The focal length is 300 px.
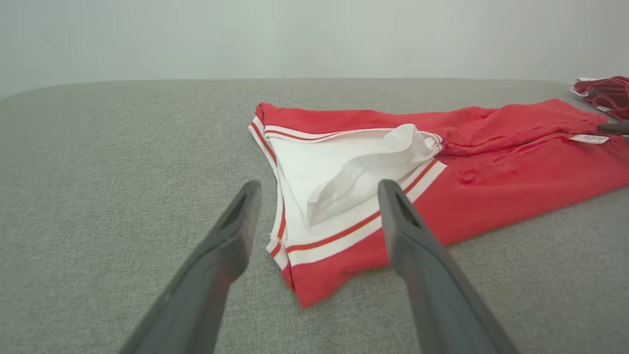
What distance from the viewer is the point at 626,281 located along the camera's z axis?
19.3 cm

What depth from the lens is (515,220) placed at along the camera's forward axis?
0.719 feet

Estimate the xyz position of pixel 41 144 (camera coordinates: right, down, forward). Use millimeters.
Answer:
(-257, -31, 269)

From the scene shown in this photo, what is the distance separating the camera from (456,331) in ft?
0.20

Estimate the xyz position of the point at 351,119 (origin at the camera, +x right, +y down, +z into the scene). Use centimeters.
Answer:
(3.4, -5.4, 27.5)

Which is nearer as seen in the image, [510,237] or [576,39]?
[510,237]

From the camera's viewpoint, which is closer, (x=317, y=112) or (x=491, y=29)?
(x=317, y=112)

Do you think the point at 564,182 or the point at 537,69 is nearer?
the point at 564,182

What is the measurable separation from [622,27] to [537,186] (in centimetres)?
82.6

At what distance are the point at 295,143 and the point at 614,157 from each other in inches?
12.20

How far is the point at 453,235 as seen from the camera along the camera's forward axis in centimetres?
20.0

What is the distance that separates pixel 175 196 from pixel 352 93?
256 millimetres

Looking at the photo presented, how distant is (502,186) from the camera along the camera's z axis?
227 mm

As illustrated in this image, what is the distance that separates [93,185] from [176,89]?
19.5 cm

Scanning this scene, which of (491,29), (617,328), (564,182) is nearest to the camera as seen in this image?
(617,328)

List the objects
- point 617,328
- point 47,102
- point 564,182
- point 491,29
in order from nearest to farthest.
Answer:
point 617,328 < point 564,182 < point 47,102 < point 491,29

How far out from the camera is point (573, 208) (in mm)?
239

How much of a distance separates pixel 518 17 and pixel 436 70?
0.21m

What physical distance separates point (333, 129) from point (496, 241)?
152mm

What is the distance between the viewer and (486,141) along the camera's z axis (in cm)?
27.7

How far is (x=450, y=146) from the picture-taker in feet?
0.85

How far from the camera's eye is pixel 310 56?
2.059 feet

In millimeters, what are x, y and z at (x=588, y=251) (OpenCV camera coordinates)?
(198, 54, 210)
